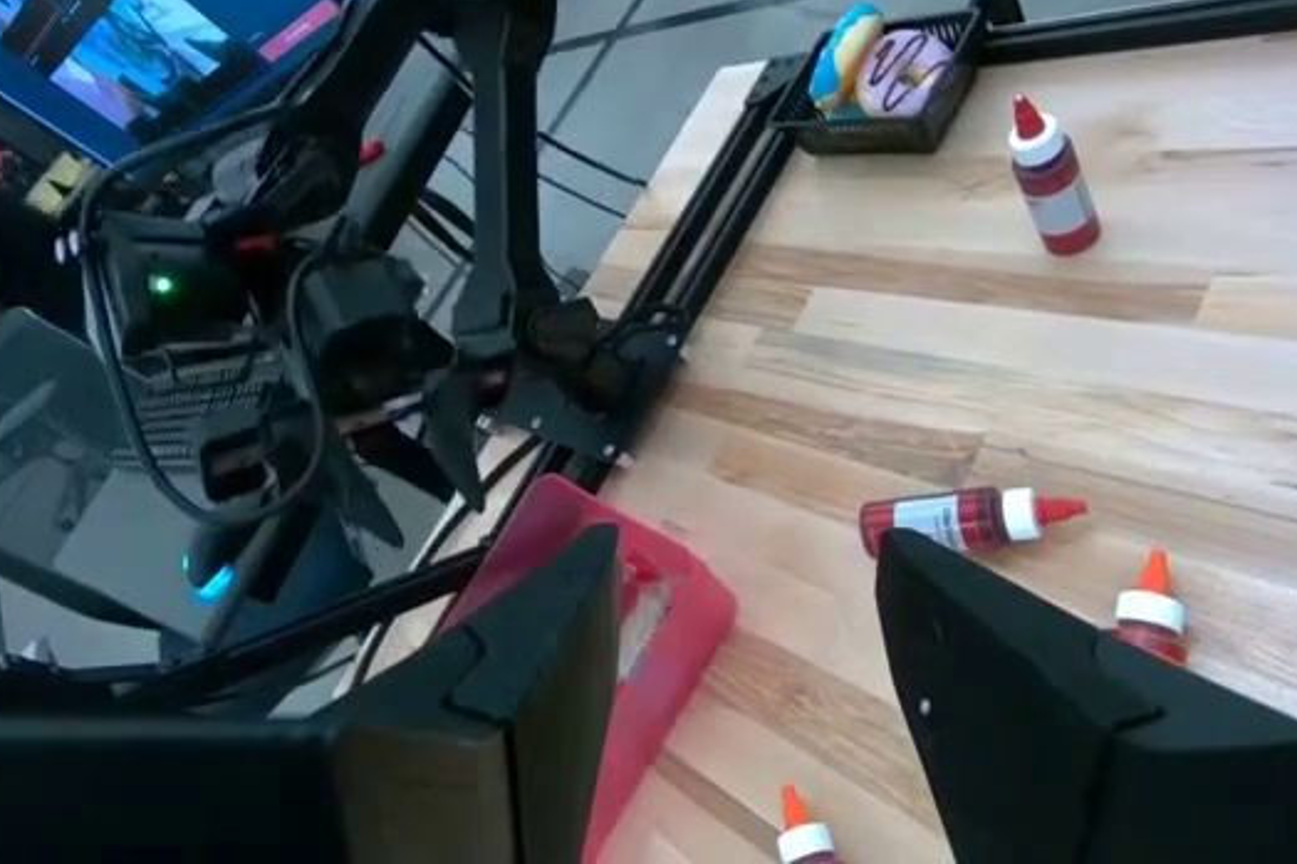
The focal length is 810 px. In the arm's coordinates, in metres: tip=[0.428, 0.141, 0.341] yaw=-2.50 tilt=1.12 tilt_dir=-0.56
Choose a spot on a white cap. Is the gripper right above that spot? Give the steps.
White cap: pixel (1152, 607)
Spot straight below the gripper: below the image
Gap right in the image ≈ 0.021 m
Gap up in the image ≈ 0.102 m
Image right, in the arm's axes = (cos(yaw), sin(yaw)) = (cos(-2.50), sin(-2.50)) = (-0.801, -0.598)
Image up, in the arm's axes = (-sin(yaw), cos(yaw)) = (0.598, -0.801)
Move = gap right × image right + gap up × image up = 0.021 × (-0.801, -0.598) + 0.102 × (0.598, -0.801) = (0.044, -0.094) m
New position = tip + move = (0.428, 0.141) + (0.044, -0.094) = (0.472, 0.047) m
Length of the move = √(0.044² + (-0.094)²) = 0.104 m
Lined up (within 0.02 m)? 0.104 ≥ 0.02, so no
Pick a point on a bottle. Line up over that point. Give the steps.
Bottle: pixel (1048, 169)
Spot straight below the gripper: below the image
Gap right in the image ≈ 0.054 m
Gap up in the image ≈ 0.351 m
Image right, in the arm's axes = (cos(yaw), sin(yaw)) = (cos(-2.50), sin(-2.50)) = (-0.801, -0.598)
Image up, in the arm's axes = (-sin(yaw), cos(yaw)) = (0.598, -0.801)
Move = gap right × image right + gap up × image up = 0.054 × (-0.801, -0.598) + 0.351 × (0.598, -0.801) = (0.167, -0.313) m
New position = tip + move = (0.428, 0.141) + (0.167, -0.313) = (0.595, -0.172) m
Length of the move = √(0.167² + (-0.313)²) = 0.355 m
Lined up before moving (within 0.02 m)? 0.355 ≥ 0.02, so no
